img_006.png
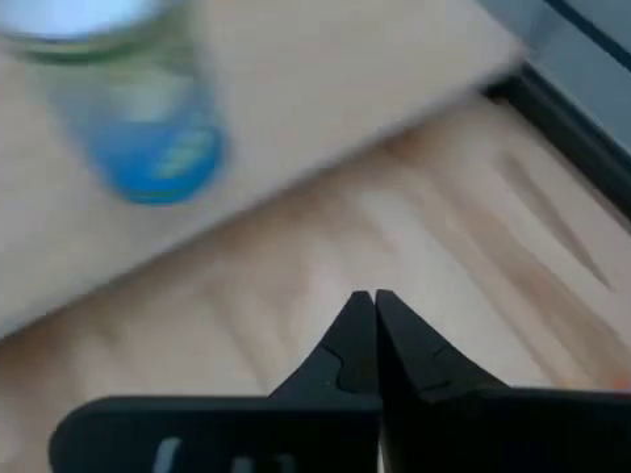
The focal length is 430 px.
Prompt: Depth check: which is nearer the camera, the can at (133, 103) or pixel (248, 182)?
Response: can at (133, 103)

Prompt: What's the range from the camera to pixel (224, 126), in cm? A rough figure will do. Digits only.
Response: 24

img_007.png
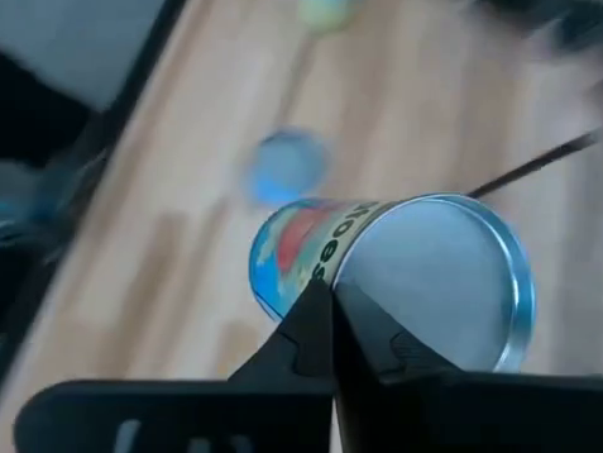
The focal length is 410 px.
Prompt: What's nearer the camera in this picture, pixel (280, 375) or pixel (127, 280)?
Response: pixel (280, 375)

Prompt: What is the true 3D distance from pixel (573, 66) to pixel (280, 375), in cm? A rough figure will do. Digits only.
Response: 68

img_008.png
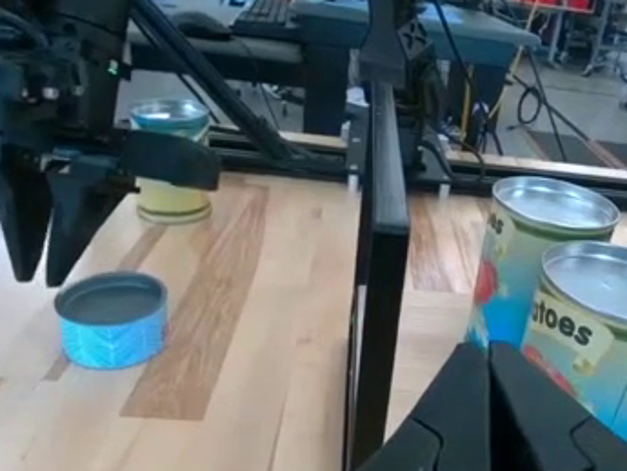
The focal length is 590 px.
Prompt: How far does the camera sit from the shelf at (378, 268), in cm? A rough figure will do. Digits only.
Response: 17

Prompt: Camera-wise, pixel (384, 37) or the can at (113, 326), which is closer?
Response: can at (113, 326)

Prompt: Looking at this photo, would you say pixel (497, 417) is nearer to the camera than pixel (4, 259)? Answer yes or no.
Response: yes

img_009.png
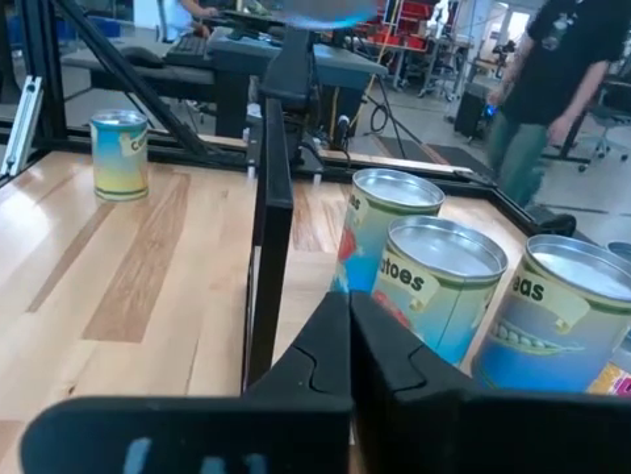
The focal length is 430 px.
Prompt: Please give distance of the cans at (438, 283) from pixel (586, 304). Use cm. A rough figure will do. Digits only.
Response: 8

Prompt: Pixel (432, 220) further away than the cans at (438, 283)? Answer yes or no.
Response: yes

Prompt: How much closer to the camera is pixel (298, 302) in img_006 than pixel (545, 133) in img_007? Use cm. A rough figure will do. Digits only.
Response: 29

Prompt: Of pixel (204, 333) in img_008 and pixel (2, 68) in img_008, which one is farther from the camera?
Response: pixel (204, 333) in img_008

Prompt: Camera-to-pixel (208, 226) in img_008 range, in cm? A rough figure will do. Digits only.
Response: 58

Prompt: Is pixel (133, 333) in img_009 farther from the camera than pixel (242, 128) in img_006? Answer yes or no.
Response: yes

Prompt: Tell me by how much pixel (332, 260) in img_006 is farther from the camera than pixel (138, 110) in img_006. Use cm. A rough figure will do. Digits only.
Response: 9

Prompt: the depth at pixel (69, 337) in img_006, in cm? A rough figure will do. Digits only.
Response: 23

